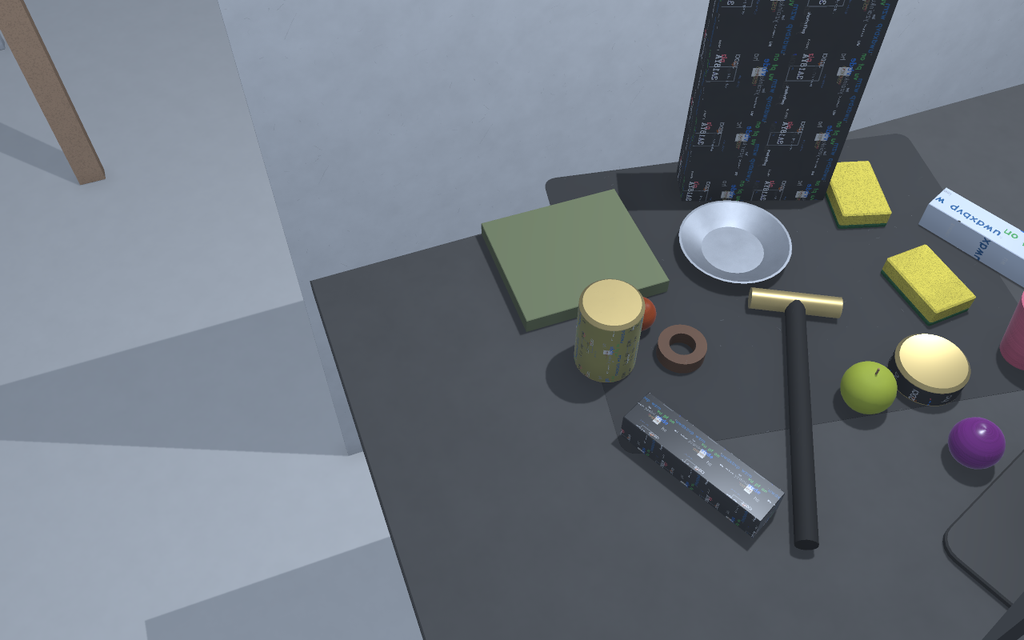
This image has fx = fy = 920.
The sponge at [857, 197] sits 49 in from the camera.
The can at [929, 369] sits 42 in from the camera.
The box at [570, 255] sits 47 in from the camera.
The spot at pixel [677, 141] sits 66 in from the camera.
The spot at pixel [970, 292] sits 45 in from the camera.
The spot at pixel [610, 455] sits 41 in from the camera.
